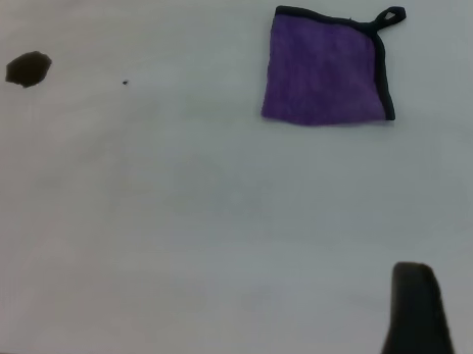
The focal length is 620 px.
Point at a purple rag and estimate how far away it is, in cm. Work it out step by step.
Location: (327, 74)
Endpoints: (269, 65), (385, 66)
Apparent span = sqrt((385 - 269)^2 + (66 - 65)^2) = 116 px
True span: about 10.6 cm
Depth = focal length * true span / apparent span = 620 * 10.6 / 116 = 56.7 cm
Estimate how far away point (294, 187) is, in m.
0.515
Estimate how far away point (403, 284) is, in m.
0.115
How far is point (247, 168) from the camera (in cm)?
52.3
